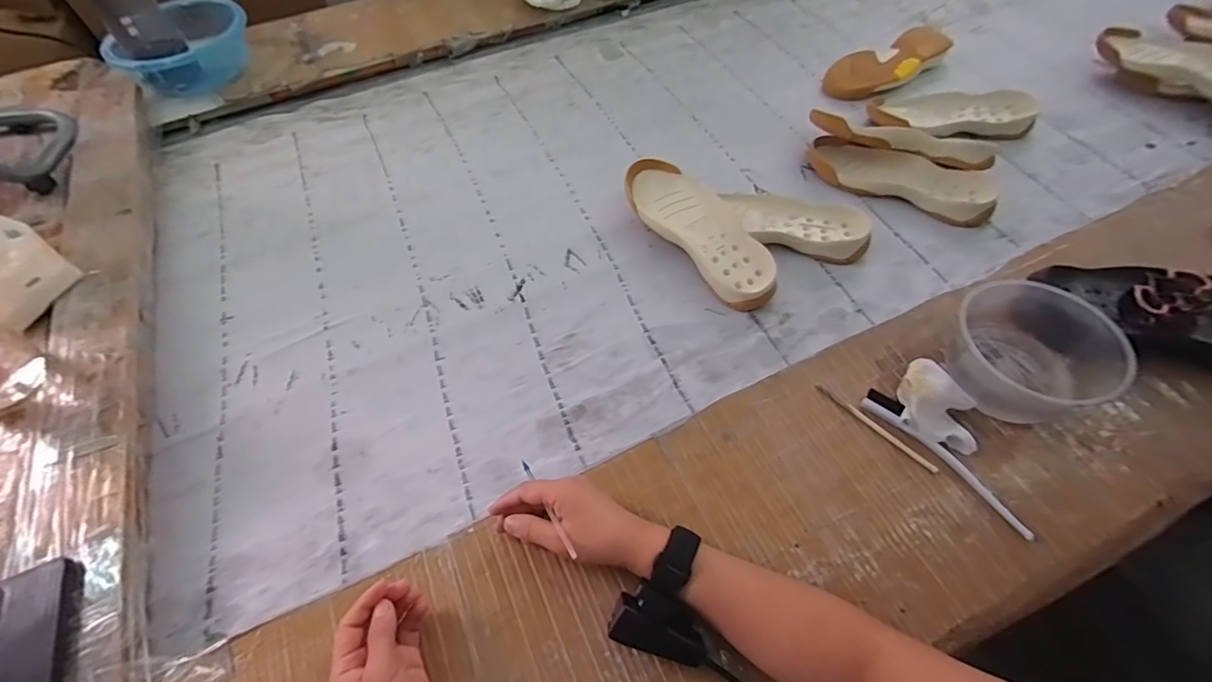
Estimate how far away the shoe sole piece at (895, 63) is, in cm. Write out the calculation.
Opposite edges: (822, 90), (951, 38)
True size across the line of sight ≈ 23.5 cm
Apparent size = √((951 − 822)² + (90 − 38)²) = 139 px
Focal length ≈ 530 px
Depth = focal length × true size / apparent size = 530 × 23.5 / 139 = 89.6 cm
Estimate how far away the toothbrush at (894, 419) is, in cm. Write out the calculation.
Opposite edges: (864, 397), (1034, 535)
True size across the line of sight ≈ 20.1 cm
Apparent size = √((1034 − 864)² + (535 − 397)²) = 219 px
Depth = focal length × true size / apparent size = 530 × 20.1 / 219 = 48.6 cm
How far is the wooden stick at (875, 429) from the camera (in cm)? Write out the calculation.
Opposite edges: (817, 385), (938, 473)
True size across the line of sight ≈ 14.5 cm
Apparent size = √((938 − 817)² + (473 − 385)²) = 150 px
Depth = focal length × true size / apparent size = 530 × 14.5 / 150 = 51.2 cm
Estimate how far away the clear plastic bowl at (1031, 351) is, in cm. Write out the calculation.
Opposite edges: (948, 361), (1137, 362)
True size across the line of sight ≈ 17.8 cm
Apparent size = √((1137 − 948)² + (362 − 361)²) = 189 px
Depth = focal length × true size / apparent size = 530 × 17.8 / 189 = 49.9 cm
